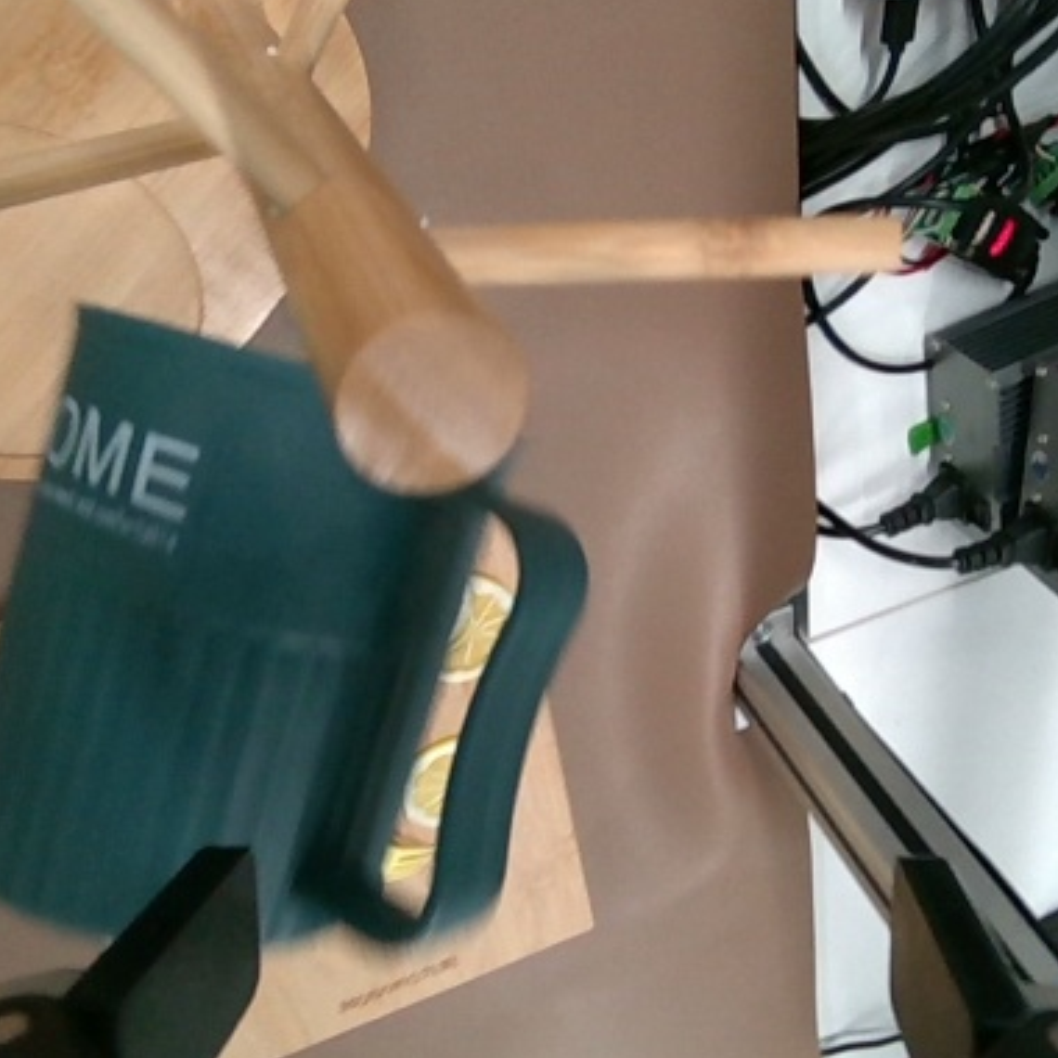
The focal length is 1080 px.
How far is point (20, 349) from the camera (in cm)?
37.4
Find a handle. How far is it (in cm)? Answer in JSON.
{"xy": [552, 563], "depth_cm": 18.0}
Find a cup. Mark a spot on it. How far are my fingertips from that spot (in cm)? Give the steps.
Where the fingertips would meet: at (575, 915), depth ≈ 16.4 cm
Cup: at (229, 619), depth ≈ 15.6 cm
Ahead = object depth - fingertip depth = 15.6 - 16.4 = -0.8 cm
Right of the fingertips ≈ -5.0 cm
Down from the fingertips ≈ -4.6 cm
Total distance = √(ahead² + right² + down²) = √((-0.8)² + (-5.0)² + (-4.6)²) = 6.8 cm
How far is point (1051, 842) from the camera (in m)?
0.882
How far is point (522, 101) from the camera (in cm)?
40.6
